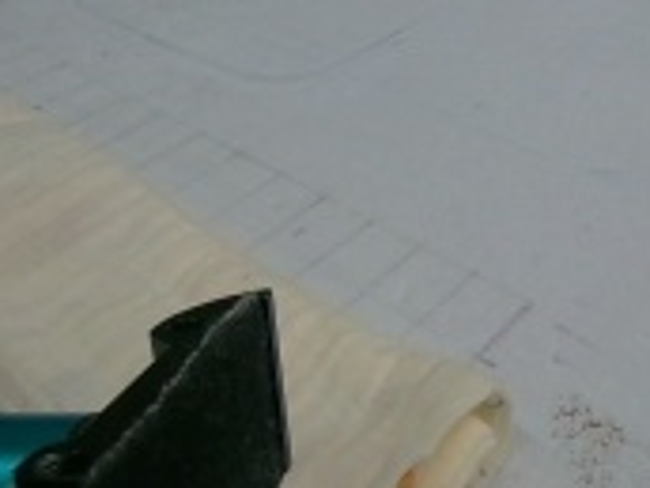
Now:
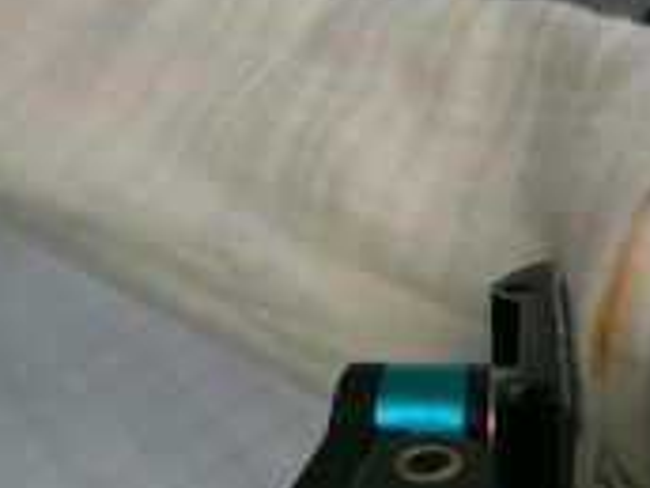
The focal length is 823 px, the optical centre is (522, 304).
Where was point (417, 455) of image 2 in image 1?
on the gripper
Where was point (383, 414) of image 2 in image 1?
on the gripper
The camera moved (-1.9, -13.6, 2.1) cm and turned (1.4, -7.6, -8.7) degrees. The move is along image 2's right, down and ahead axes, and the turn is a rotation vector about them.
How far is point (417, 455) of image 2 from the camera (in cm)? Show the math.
Match in image 1: it moves with the camera, so can't triangulate
Estimated depth ≈ 7.0 cm
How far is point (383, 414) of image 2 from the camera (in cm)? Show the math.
Match in image 1: it moves with the camera, so can't triangulate
Estimated depth ≈ 8.3 cm
